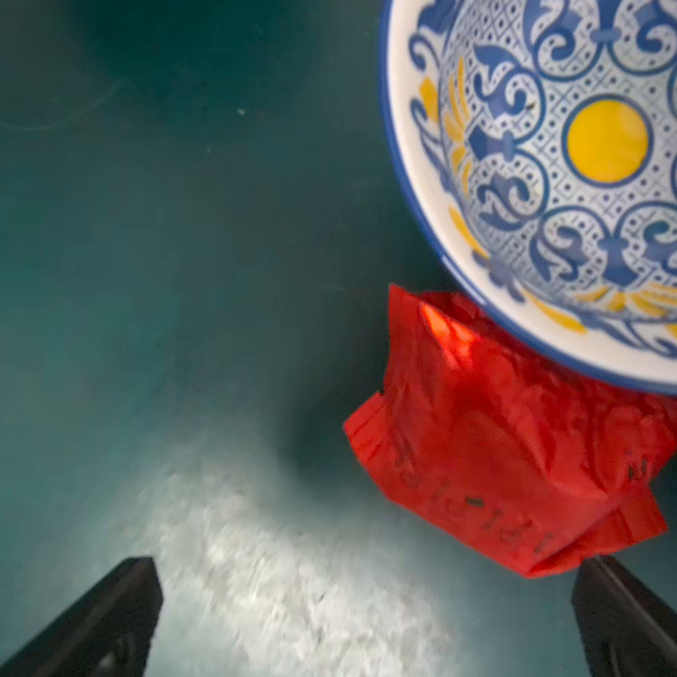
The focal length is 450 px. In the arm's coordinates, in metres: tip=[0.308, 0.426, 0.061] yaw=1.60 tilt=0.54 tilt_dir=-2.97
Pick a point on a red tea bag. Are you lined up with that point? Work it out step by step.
Red tea bag: at (519, 451)
Going straight down, the gripper lands at: (359, 518)
Error right in the picture ~ 0.039 m
Error up in the picture ~ 0.027 m
Picture right, in the arm's axes = (cos(yaw), sin(yaw)) = (cos(1.60), sin(1.60)) = (-0.029, 1.000)
Picture up, in the arm's axes = (-sin(yaw), cos(yaw)) = (-1.000, -0.029)
Move = error right * picture right + error up * picture up = 0.039 * (-0.029, 1.000) + 0.027 * (-1.000, -0.029) = (-0.028, 0.038) m
Target = tip + move = (0.308, 0.426) + (-0.028, 0.038) = (0.280, 0.464) m
Distance to move = sqrt((-0.028)**2 + 0.038**2) = 0.047 m
Lined up (within 0.02 m)? 0.047 >= 0.02, so no
